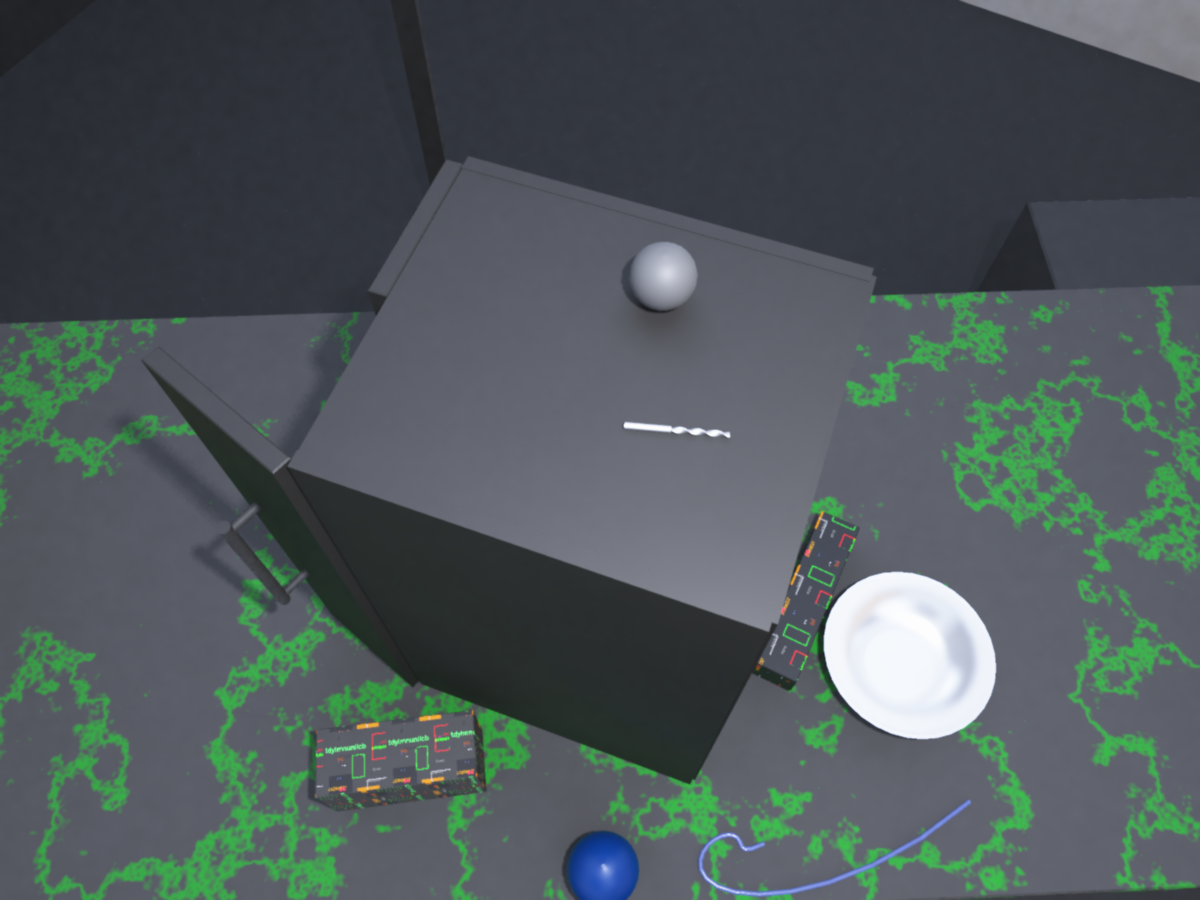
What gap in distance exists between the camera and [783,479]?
56.4 cm

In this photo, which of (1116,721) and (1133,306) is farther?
(1133,306)

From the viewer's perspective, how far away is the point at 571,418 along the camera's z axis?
583 mm

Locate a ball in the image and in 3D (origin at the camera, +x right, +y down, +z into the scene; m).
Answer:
(603, 867), at (0.003, 0.373, 0.858)

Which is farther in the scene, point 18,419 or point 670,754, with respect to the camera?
point 18,419

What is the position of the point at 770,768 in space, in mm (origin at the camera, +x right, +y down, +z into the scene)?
(171, 320, 964)

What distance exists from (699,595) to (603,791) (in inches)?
19.64

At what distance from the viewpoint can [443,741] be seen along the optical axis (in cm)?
88.9

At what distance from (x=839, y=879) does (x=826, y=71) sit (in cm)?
245.3

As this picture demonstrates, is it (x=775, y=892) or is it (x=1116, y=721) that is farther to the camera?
(x=1116, y=721)

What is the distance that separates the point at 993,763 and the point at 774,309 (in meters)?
0.604

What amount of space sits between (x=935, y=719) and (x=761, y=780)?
187mm

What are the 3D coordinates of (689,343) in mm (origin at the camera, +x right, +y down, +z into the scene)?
(57, -68, 610)

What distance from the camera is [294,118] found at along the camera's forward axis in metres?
2.697

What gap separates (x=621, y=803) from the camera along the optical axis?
0.947 m

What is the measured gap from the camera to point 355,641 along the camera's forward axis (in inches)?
40.32

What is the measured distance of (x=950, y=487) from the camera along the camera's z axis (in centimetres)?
111.3

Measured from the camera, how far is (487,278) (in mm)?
633
